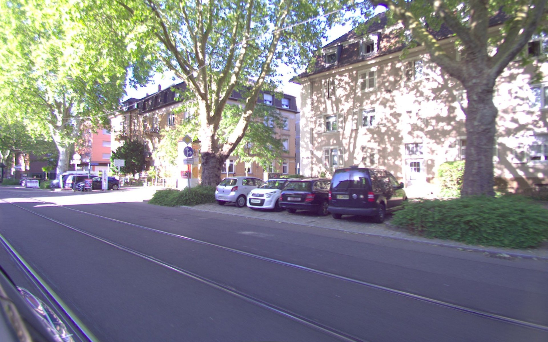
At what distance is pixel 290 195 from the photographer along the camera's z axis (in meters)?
10.9

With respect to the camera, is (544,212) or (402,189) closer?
(544,212)

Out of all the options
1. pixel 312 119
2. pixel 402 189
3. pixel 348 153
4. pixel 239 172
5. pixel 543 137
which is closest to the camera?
pixel 402 189

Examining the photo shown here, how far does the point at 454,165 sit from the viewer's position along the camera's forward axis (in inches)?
626

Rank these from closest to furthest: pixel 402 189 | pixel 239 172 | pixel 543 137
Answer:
pixel 402 189
pixel 543 137
pixel 239 172

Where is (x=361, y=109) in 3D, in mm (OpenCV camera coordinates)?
(7311, -4744, 22696)

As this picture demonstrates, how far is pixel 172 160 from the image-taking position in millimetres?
34705

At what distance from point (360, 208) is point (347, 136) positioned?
15.4 m

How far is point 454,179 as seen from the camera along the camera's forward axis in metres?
16.1

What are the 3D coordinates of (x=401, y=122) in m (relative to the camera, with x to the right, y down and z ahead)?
(9.55, -3.35, 20.67)

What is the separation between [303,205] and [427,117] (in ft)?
45.5

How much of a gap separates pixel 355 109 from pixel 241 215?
50.8ft

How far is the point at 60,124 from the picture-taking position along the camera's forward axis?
38.0 metres

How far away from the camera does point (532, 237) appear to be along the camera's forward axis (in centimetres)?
611

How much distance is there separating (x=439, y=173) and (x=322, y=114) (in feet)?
33.6

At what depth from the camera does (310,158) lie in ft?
84.3

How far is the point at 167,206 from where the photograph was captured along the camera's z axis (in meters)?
15.0

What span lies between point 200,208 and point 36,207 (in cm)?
919

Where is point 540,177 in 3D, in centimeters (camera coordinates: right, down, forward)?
(1496, 39, 1576)

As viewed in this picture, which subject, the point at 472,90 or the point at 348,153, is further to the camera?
the point at 348,153

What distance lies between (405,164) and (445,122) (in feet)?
11.9

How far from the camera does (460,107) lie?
60.0 ft

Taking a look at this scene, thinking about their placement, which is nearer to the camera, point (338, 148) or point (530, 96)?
point (530, 96)
